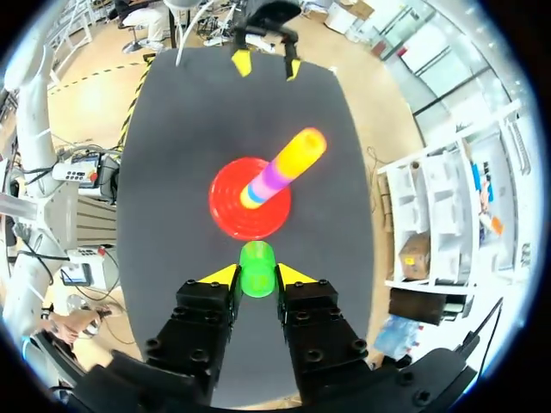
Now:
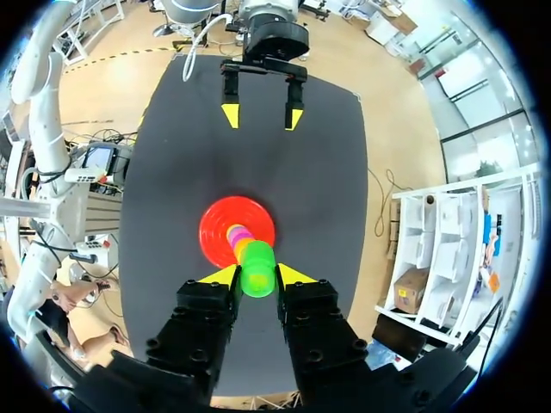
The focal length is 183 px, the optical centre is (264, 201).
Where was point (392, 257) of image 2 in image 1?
[390, 230]
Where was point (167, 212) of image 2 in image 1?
[170, 189]
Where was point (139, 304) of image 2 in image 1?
[147, 307]
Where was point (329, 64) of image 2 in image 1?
hidden
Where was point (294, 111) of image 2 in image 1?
[293, 61]
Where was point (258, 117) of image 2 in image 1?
[250, 91]
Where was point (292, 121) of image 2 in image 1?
[293, 70]
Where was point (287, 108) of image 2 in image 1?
[287, 62]
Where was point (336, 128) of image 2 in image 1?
[320, 97]
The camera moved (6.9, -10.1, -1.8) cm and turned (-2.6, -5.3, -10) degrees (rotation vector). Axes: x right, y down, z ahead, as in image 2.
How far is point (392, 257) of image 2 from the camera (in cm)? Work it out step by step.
Match in image 1: (390, 230)
Lens distortion: too large to triangulate
Depth ~ 128.3 cm
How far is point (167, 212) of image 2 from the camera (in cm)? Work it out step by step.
Match in image 1: (170, 189)
Lens distortion: too large to triangulate
Depth ~ 38.2 cm
